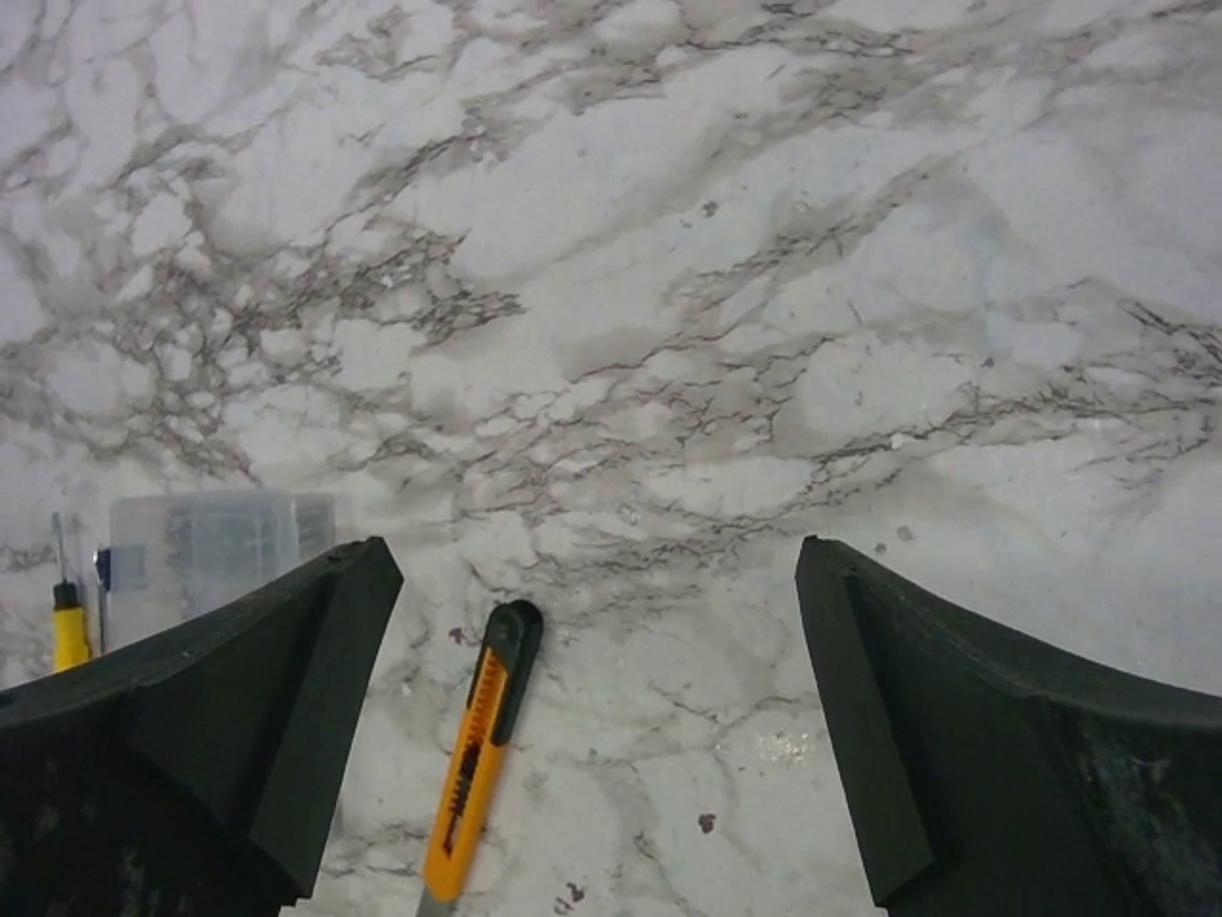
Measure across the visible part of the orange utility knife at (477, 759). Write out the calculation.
Actual size ≈ 2.6 cm
Opposite edges: (452, 753), (500, 766)
Size in the image = sqrt((500 - 452)^2 + (766 - 753)^2) = 50 px
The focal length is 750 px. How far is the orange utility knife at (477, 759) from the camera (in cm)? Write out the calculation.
Distance = focal length * actual size / size in the image = 750 * 2.6 / 50 = 39.0 cm
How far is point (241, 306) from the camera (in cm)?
46.0
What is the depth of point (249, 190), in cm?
46.1
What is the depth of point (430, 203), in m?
0.41
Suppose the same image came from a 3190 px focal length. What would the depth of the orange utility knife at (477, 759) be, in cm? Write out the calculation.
Distance = focal length * actual size / size in the image = 3190 * 2.6 / 50 = 165.9 cm
